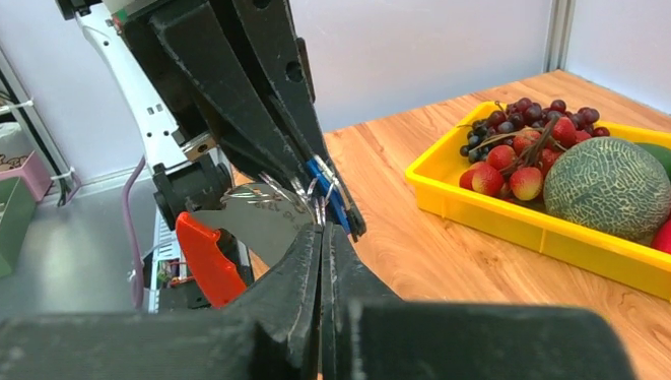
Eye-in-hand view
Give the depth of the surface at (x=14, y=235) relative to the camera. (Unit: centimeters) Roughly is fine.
65 cm from the camera.
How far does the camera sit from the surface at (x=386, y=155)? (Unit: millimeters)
Looks like 740 mm.
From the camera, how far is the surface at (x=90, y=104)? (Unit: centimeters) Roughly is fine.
The camera is 73 cm from the surface at (x=90, y=104).
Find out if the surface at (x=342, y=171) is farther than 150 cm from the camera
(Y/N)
N.
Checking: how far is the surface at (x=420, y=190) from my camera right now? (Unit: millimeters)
Looks like 586 mm.
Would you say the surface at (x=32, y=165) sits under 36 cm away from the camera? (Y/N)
N.
